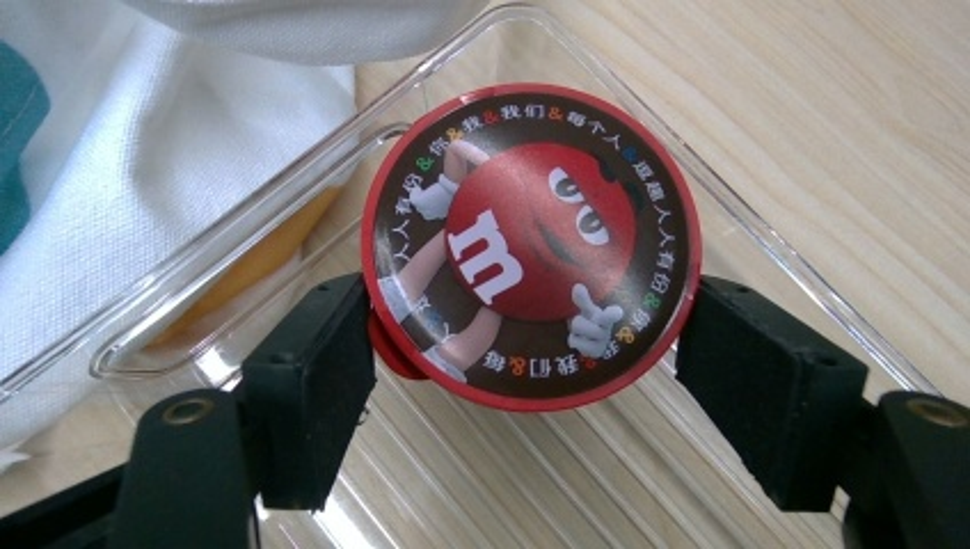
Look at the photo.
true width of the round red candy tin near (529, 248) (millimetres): 56
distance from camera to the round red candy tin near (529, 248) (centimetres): 8.1
